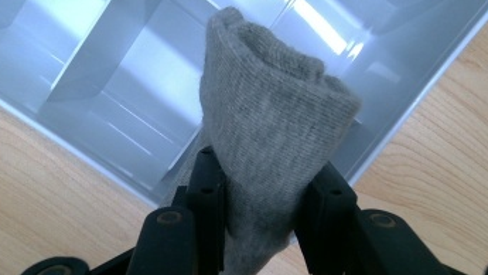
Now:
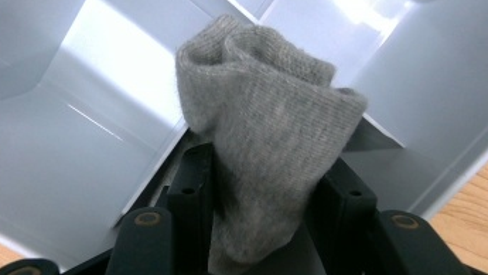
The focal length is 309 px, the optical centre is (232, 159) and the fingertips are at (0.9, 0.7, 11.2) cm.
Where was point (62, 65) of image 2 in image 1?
[120, 78]
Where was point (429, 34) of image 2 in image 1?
[384, 57]
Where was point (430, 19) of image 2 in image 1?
[382, 45]
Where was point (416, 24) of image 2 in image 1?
[374, 50]
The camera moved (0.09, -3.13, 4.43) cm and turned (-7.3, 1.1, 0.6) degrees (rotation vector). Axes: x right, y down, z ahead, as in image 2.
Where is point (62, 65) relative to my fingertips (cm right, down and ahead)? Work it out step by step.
In image 1: (120, 78)
Lens distortion: small
Without the rotation = (120, 78) rotated by (7.3, -1.1, -0.6) degrees = (107, 35)
Parallax in x = 107 − 62 = 45 px
Pixels from centre = 107 − 232 = -125 px
Depth = (focal length × move right − pixels from centre × move ahead) / parallax = (309 × 0.09 − (-125) × 4.43) / 45 = (27.81 − (-553.75)) / 45 = 581.56 / 45 = 12.9 cm
Right of the camera = (x − centre x) × depth / focal length = (62 − 232) × 12.9 / 309 = -7.1 cm
Down from the camera = (y − centre y) × depth / focal length = (65 − 159) × 12.9 / 309 = -3.9 cm
From the fingertips = (right, down, depth) − fingertips = (-7.1, -3.9, 12.9) − (0.9, 0.7, 11.2) = (-8.0, -4.6, 1.7) cm
Is that point where the fingertips would close? no
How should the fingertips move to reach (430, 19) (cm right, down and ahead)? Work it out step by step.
In image 1: (382, 45)
Lens distortion: small
Without the rotation = (382, 45) rotated by (7.3, -1.1, -0.6) degrees = (382, -3)
Parallax in x = 382 − 430 = -48 px
Pixels from centre = 382 − 232 = 150 px
Depth = (focal length × move right − pixels from centre × move ahead) / parallax = (309 × 0.09 − 150 × 4.43) / (-48) = (27.81 − 664.5) / (-48) = -636.69 / (-48) = 13.3 cm
Right of the camera ≈ 8.7 cm
Down from the camera ≈ -6.1 cm
From the fingertips = (right, down, depth) − fingertips = (8.7, -6.1, 13.3) − (0.9, 0.7, 11.2) = (7.8, -6.8, 2.1) cm
Is that point where the fingertips would close? no
